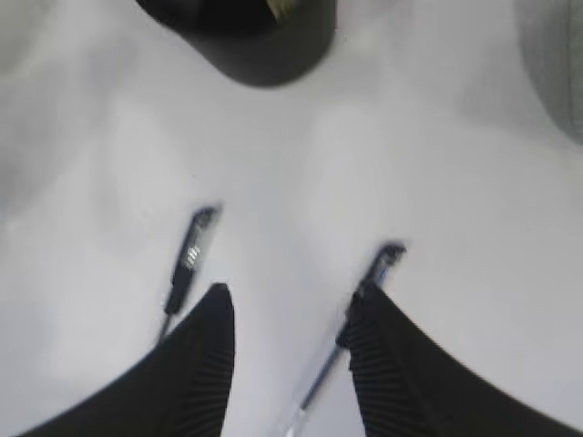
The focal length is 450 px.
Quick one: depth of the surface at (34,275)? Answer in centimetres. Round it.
27 centimetres
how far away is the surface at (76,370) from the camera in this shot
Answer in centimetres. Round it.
28 centimetres
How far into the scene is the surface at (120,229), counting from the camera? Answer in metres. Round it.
0.27 metres
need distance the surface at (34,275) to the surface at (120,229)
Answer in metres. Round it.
0.06 metres
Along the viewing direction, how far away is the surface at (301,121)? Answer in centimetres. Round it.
25 centimetres
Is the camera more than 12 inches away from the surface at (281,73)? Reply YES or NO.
NO
